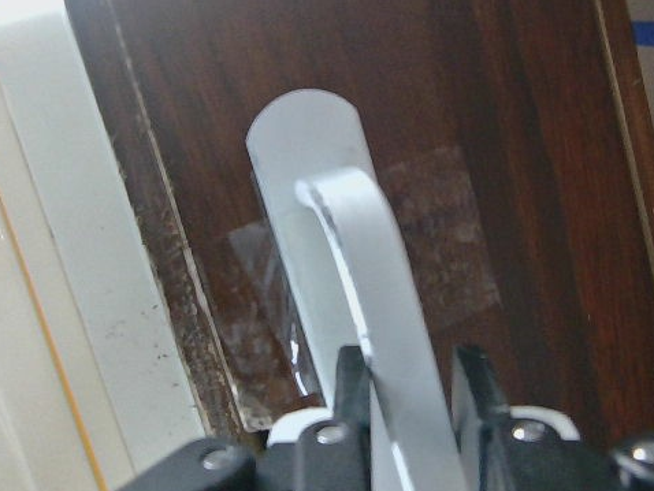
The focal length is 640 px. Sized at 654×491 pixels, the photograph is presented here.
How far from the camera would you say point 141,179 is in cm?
22.1

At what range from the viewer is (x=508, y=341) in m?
0.251

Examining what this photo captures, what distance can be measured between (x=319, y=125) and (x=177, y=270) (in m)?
0.085

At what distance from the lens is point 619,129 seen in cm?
24.7

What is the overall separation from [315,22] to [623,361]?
7.20 inches

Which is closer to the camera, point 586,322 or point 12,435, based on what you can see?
point 12,435

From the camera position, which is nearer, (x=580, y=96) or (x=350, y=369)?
(x=350, y=369)

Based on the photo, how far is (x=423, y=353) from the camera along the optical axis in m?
0.143

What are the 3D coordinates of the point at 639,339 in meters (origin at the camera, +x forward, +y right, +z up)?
(0.260, 0.129, -0.039)

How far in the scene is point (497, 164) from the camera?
9.52 inches

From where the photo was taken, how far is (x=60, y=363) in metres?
0.231

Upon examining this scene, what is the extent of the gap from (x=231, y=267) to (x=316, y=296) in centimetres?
6.0

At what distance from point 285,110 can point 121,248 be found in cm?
9.2

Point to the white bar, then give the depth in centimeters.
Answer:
(371, 285), 14.0 centimeters

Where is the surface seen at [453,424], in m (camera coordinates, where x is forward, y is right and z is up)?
(0.150, 0.030, -0.042)

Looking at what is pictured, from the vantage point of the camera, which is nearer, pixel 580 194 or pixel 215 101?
pixel 215 101

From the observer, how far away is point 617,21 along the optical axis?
0.791ft

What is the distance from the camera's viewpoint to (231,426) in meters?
0.235
